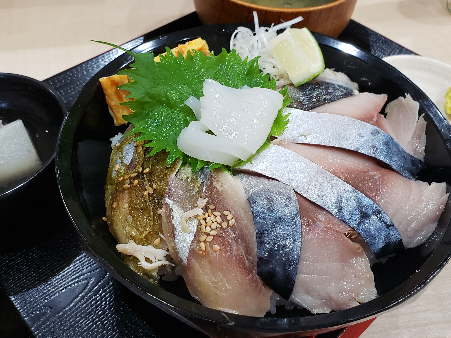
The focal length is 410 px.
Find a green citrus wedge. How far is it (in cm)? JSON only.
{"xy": [298, 55], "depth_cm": 20.3}
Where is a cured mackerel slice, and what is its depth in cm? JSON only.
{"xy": [329, 196], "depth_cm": 15.8}
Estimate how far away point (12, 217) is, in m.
0.180
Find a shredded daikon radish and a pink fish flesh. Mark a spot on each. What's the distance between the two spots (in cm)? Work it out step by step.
Shredded daikon radish: at (261, 47), depth ≈ 22.0 cm
Pink fish flesh: at (234, 243), depth ≈ 15.5 cm
Gap across the image ≈ 9.5 cm
Depth gap = 22.0 − 15.5 = 6.5 cm
Total distance = √(gap across the image² + depth gap²) = √(9.5² + 6.5²) = 11.5 cm
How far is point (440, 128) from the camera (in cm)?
18.8
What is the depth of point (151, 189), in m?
0.171
